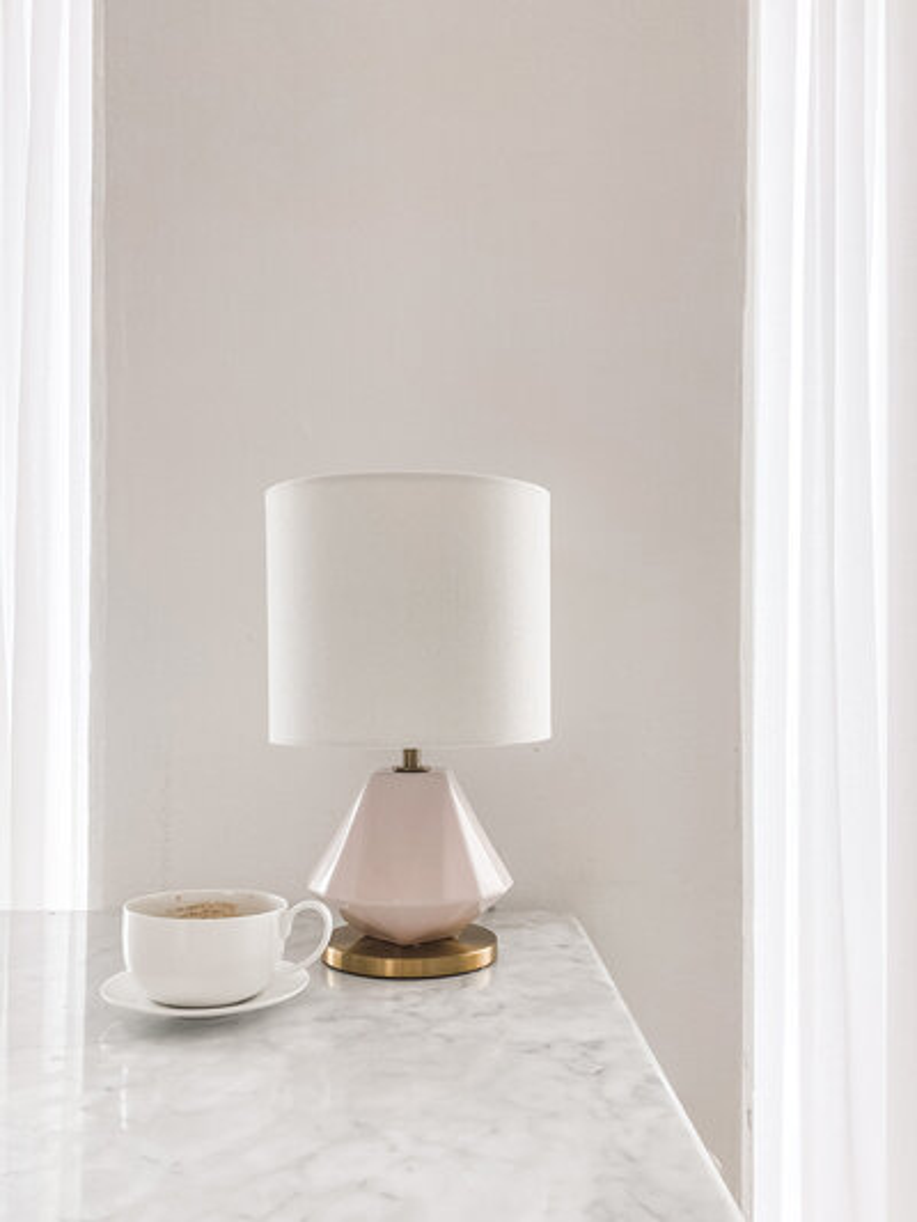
The real-world width of the table lamp @ 409,684 is close to nineteen centimetres.
The physical width of the pink ceramic lamp base @ 411,860 comes out to thirteen centimetres.
The span of the white teacup @ 212,943 along its longest direction is thirteen centimetres.
The estimated length of the table lamp @ 409,684 is thirty-five centimetres.
